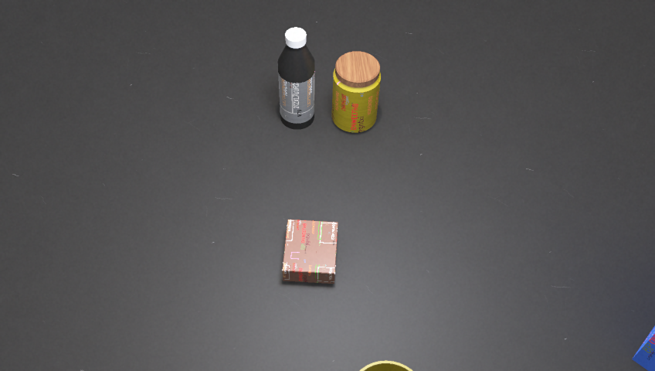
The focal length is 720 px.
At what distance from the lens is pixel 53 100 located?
3.903 feet

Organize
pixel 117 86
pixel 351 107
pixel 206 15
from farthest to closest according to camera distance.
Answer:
pixel 206 15 > pixel 117 86 > pixel 351 107

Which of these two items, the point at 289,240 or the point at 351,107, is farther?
the point at 351,107

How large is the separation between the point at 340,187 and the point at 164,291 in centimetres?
30.2

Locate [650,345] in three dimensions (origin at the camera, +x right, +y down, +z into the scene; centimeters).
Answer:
(40.2, 19.9, 89.2)

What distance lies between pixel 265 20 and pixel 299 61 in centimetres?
30.1

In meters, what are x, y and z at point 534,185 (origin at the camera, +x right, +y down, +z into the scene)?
(0.318, 0.001, 1.103)

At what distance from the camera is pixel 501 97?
3.985 ft

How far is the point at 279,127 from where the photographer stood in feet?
3.816

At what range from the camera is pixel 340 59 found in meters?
1.092

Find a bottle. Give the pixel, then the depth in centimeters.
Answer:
(296, 81), 107.5 centimeters

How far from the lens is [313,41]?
128.8cm

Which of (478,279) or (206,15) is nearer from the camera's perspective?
(478,279)

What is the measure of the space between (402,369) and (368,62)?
0.474 metres

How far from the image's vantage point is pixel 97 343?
93.4cm

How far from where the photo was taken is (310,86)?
1.096 meters

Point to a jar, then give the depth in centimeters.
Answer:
(355, 91), 107.9 centimeters

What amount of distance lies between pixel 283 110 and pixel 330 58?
179 mm

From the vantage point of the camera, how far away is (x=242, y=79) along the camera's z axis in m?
1.227

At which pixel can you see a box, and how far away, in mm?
(310,251), 990 mm
